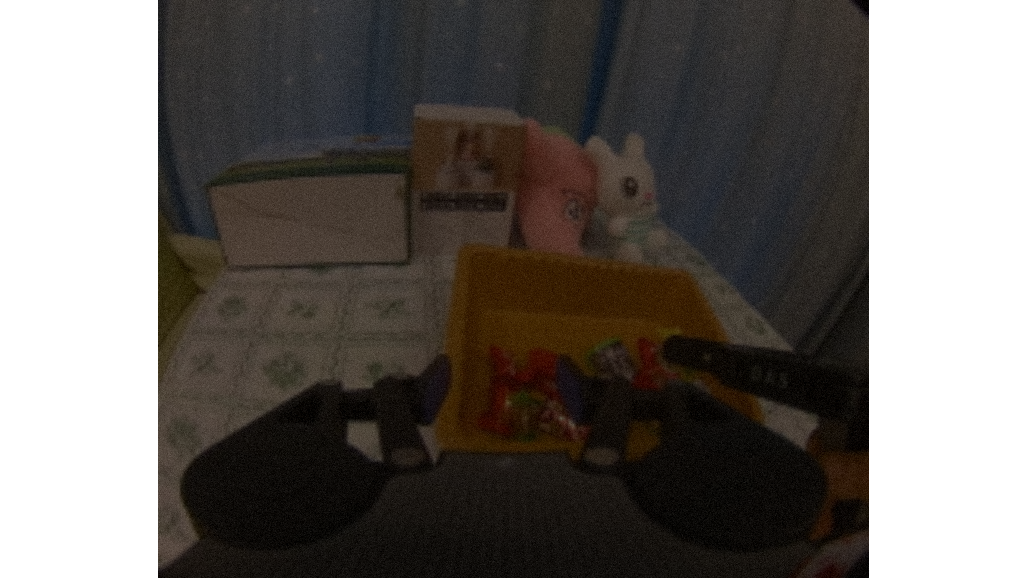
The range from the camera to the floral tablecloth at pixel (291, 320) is 29.6cm.
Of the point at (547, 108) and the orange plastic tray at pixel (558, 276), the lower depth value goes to the orange plastic tray at pixel (558, 276).
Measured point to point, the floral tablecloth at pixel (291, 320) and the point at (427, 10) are 57.6cm apart.
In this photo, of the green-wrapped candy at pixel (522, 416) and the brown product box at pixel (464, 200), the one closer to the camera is the green-wrapped candy.
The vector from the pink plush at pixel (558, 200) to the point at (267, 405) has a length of 40.7cm.
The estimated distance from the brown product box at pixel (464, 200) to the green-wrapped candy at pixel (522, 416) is 26.2cm.
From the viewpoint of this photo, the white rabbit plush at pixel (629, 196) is 41.4cm away.
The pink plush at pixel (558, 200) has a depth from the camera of 42.8cm.
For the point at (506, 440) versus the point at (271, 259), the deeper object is the point at (271, 259).
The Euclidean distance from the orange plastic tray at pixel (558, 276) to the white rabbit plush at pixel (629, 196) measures 17.4cm.
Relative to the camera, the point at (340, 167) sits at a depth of 32.3cm.
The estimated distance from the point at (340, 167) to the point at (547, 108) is 37.5cm.
